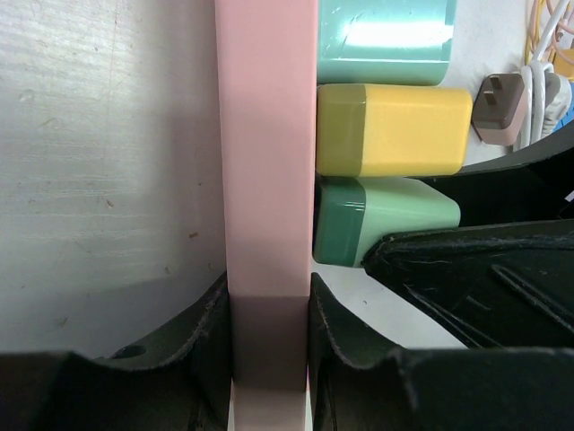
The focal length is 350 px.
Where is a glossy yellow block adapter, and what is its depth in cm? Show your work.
Position in the image: (378, 130)
Edges: (317, 130), (468, 130)
Apparent span = 468 − 317 = 151 px
Actual span ≈ 4.5 cm
Depth = focal length × actual span ÷ apparent span = 350 × 4.5 ÷ 151 = 10.4 cm
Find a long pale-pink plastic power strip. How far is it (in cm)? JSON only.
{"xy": [265, 36], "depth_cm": 9.0}
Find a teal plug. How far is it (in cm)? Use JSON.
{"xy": [373, 40], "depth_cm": 10.0}
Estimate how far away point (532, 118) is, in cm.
30.2
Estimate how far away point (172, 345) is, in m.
0.08
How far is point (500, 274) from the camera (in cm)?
10.3
